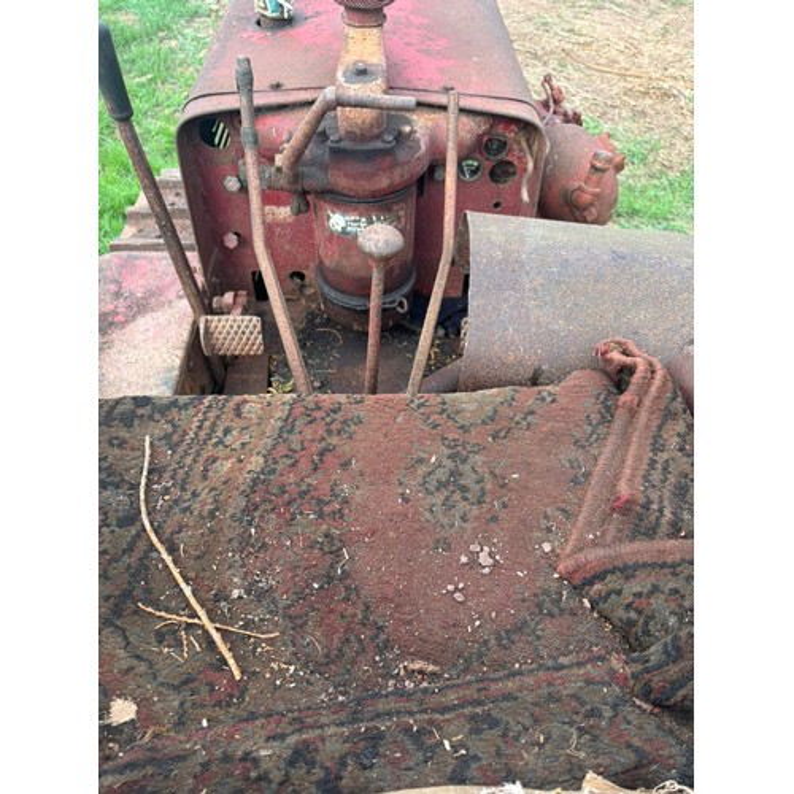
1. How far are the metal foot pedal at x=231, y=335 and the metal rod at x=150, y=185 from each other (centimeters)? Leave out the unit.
28.3
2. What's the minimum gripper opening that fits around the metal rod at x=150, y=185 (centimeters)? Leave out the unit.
2.2
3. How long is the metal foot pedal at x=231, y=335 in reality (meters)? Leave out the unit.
0.100
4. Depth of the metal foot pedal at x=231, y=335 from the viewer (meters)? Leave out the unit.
1.702
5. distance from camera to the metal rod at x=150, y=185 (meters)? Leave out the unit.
1.514
